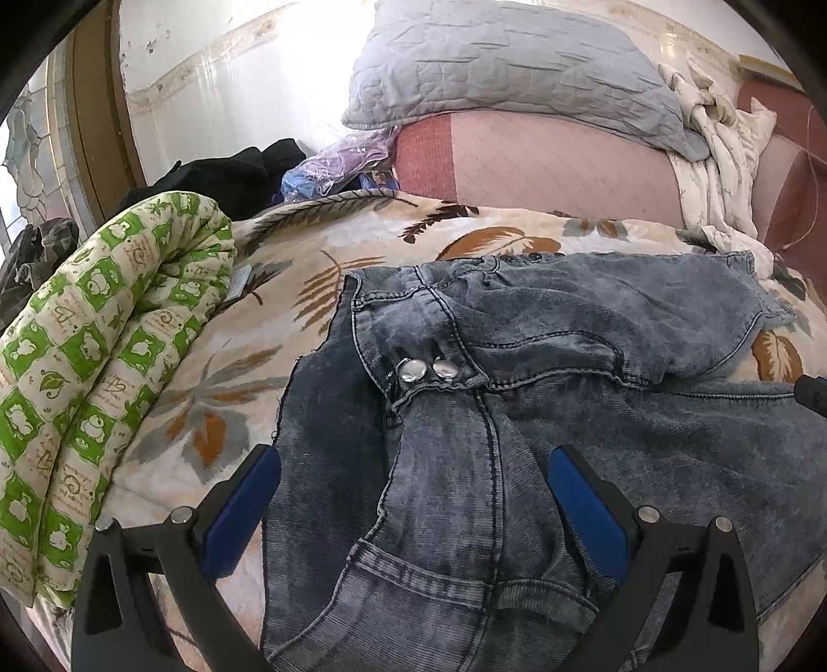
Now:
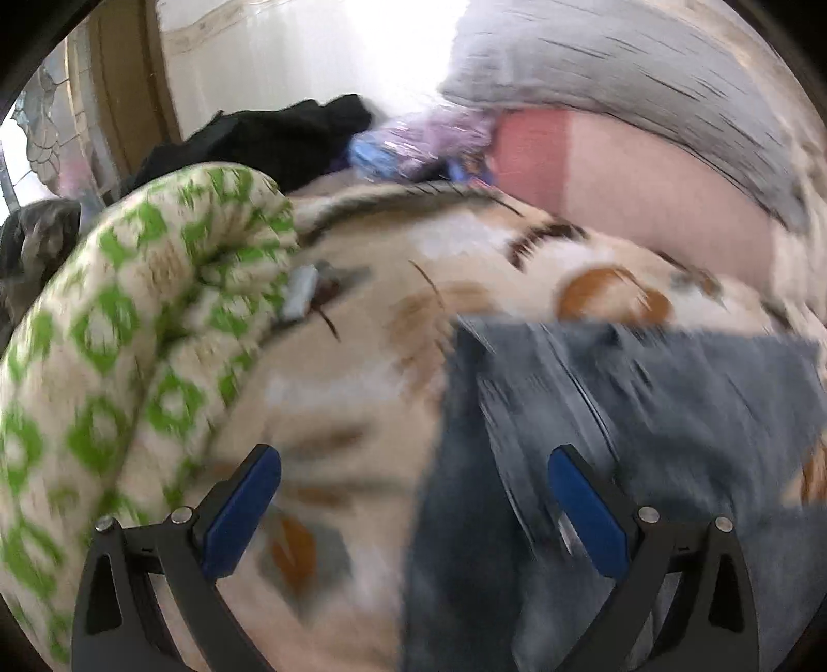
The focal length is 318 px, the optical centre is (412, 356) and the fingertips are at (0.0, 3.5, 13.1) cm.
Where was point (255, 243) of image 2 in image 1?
[204, 247]
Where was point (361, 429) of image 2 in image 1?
[270, 353]
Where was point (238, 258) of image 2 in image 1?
[192, 258]
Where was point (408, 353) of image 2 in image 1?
[310, 304]
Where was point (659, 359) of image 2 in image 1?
[523, 268]
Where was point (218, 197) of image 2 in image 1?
[177, 211]
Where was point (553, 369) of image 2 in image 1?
[412, 284]
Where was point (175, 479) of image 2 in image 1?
[136, 401]
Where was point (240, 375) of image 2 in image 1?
[191, 336]
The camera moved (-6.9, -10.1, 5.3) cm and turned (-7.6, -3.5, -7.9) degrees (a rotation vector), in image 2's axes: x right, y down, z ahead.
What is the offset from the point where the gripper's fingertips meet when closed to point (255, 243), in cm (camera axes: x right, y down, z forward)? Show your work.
In image 1: (204, 247)
Lens distortion: too large to triangulate
Depth ≈ 23.3 cm
Right of the camera ≈ -13.3 cm
Down from the camera ≈ -9.5 cm
Offset = (right, down, depth) - fingertips = (-13.3, -9.5, 23.3) - (0.0, 3.5, 13.1) = (-13.3, -13.0, 10.2) cm
Between the fingers? no
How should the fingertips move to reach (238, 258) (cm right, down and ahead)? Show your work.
In image 1: (192, 258)
Lens distortion: too large to triangulate
Depth ≈ 22.5 cm
Right of the camera ≈ -14.4 cm
Down from the camera ≈ -8.1 cm
Offset = (right, down, depth) - fingertips = (-14.4, -8.1, 22.5) - (0.0, 3.5, 13.1) = (-14.4, -11.6, 9.4) cm
Between the fingers? no
